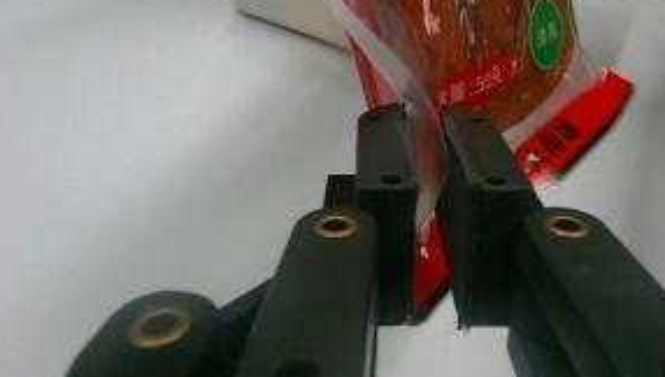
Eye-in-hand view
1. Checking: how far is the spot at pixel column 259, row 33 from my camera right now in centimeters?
35.9 cm
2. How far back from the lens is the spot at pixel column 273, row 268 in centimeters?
22.9 cm
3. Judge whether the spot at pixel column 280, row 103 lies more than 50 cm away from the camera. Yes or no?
no
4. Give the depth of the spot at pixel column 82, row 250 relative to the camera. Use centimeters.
23.8 cm
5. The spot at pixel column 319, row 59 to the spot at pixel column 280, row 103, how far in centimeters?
5.2 cm
